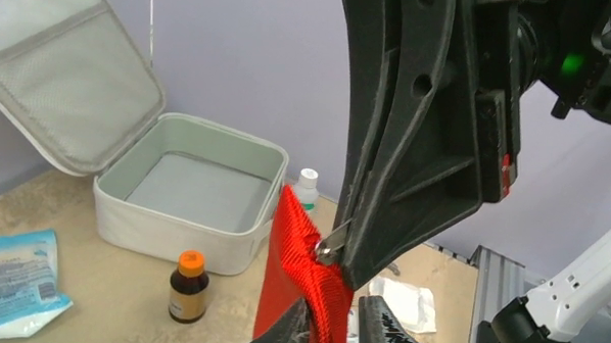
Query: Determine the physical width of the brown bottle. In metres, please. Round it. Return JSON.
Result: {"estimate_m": 0.04}
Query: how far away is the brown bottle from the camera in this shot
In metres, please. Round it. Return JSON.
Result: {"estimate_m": 0.51}
